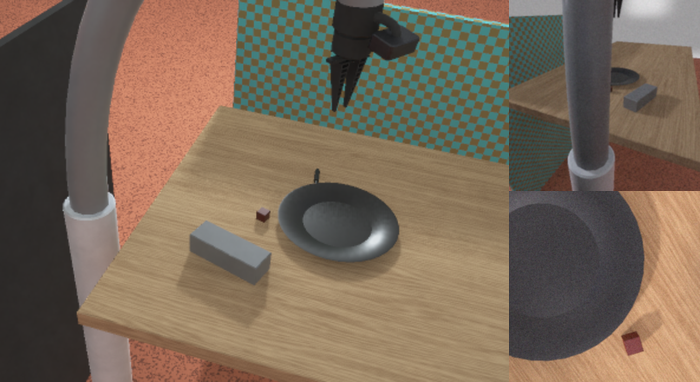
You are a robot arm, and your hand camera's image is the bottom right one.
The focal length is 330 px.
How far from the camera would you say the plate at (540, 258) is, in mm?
Approximately 355 mm.
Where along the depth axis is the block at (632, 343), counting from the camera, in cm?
Approximately 37.2 cm.
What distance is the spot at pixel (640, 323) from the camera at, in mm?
Approximately 387 mm.
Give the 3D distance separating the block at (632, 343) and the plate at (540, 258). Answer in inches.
Approximately 5.4 in.
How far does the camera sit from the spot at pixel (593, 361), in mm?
Approximately 390 mm.
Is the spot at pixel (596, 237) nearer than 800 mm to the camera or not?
Yes.
